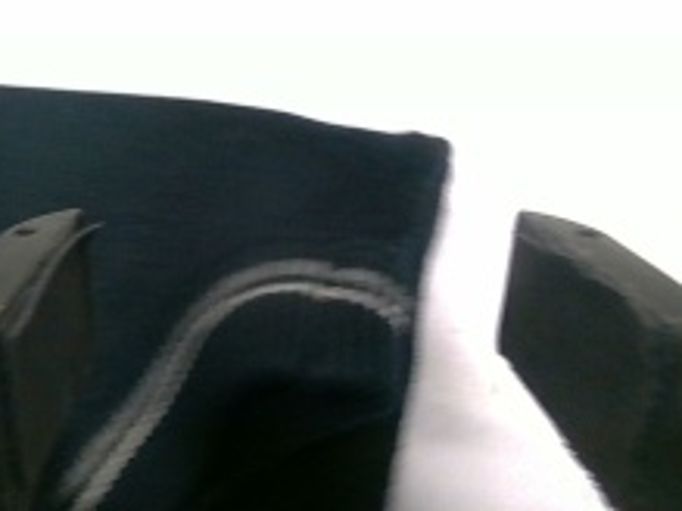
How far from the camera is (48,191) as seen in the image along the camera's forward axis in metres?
0.17

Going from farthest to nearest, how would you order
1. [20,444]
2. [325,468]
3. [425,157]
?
[425,157] → [325,468] → [20,444]

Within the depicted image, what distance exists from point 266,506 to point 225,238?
65 millimetres

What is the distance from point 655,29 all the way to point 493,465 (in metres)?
0.15

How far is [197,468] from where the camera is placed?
13.6 cm

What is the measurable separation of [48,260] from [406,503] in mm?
86

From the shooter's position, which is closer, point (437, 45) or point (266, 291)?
point (266, 291)

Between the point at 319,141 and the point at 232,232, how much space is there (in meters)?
0.03

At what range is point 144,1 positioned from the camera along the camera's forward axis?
0.757ft

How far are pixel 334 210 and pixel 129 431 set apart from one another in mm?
72

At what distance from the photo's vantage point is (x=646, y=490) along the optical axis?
0.08 metres

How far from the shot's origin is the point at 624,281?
85mm

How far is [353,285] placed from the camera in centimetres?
15.9

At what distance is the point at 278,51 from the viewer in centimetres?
21.6

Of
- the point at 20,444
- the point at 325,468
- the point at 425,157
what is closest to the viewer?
the point at 20,444

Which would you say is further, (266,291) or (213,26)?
(213,26)

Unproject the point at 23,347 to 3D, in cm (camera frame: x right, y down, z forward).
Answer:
(-3.5, 1.0, 7.1)

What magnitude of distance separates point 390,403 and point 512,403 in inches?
1.22

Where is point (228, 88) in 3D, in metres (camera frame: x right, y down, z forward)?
(-0.035, -0.052, 0.206)

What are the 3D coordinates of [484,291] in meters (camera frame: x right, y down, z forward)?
(0.034, 0.009, 0.171)

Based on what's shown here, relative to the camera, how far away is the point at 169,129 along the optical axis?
0.17m

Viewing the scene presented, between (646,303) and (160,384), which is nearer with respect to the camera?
(646,303)

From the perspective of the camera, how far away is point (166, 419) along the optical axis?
0.14 m
